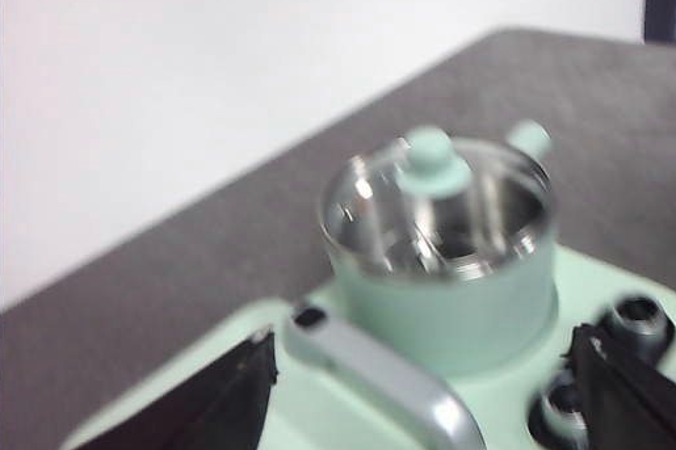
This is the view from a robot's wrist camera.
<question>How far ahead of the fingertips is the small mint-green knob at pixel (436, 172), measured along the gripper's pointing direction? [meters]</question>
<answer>0.254</answer>
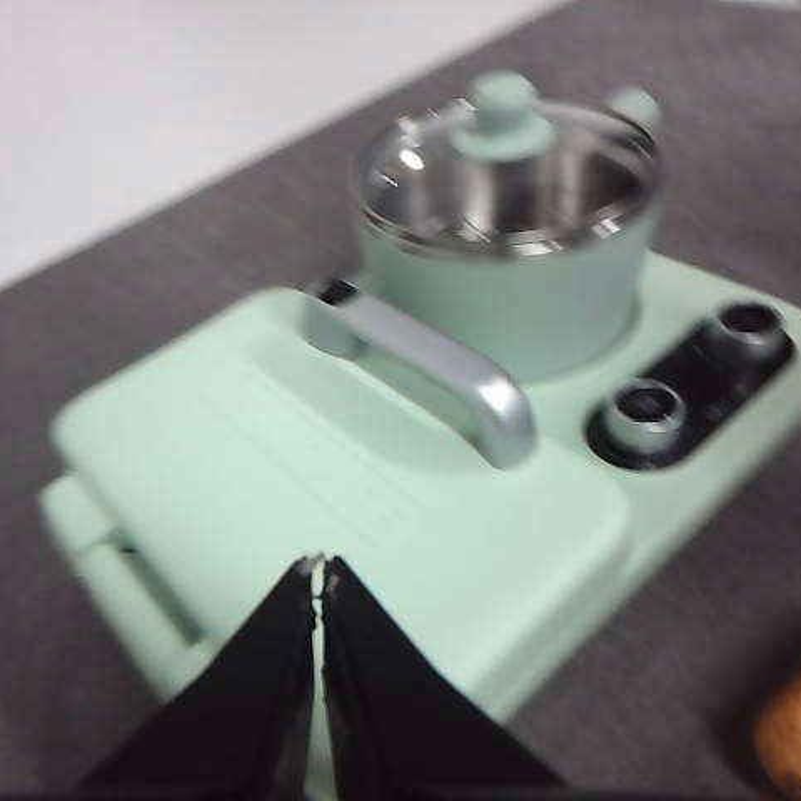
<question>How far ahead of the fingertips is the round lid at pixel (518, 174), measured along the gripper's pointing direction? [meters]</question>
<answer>0.305</answer>
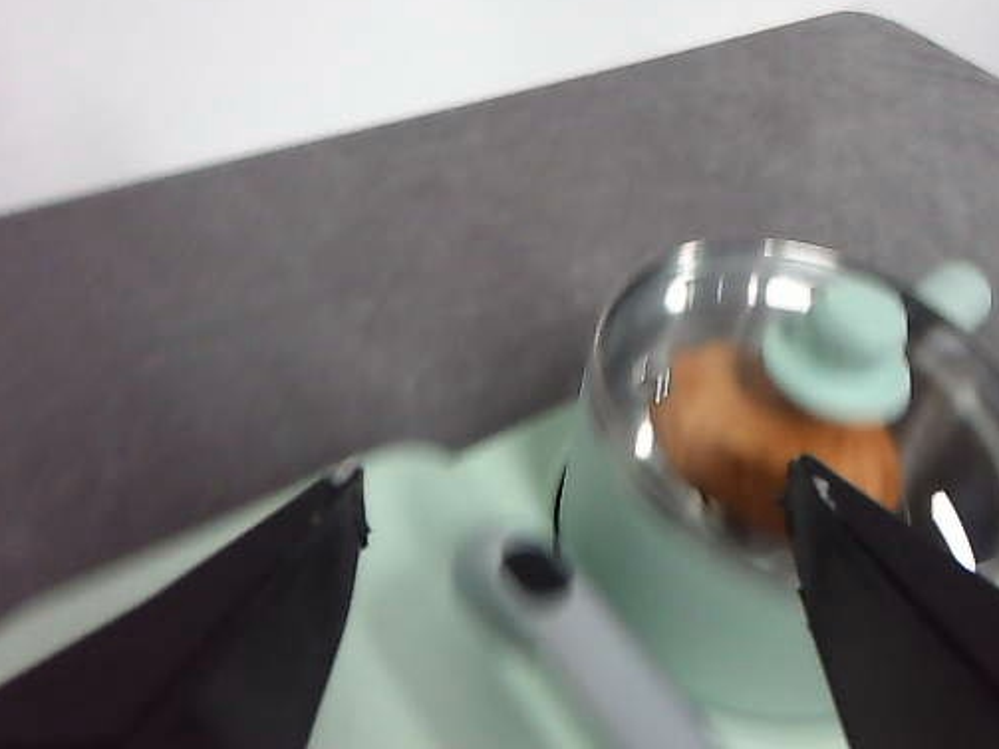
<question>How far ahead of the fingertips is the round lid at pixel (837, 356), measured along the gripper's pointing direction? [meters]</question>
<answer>0.149</answer>
